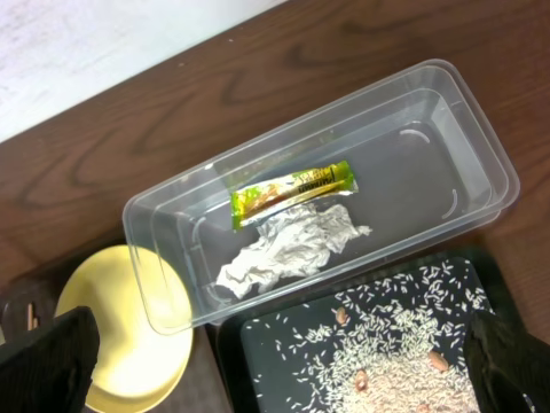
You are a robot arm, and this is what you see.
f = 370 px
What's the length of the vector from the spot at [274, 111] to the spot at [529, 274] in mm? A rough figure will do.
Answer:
312 mm
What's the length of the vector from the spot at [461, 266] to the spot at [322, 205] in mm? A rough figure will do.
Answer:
147 mm
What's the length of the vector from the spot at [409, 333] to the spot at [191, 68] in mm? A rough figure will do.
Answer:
407 mm
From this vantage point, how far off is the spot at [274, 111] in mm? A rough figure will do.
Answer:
442 mm
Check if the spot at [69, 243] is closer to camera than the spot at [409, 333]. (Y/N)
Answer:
N
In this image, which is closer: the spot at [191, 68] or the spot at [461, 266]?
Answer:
the spot at [461, 266]
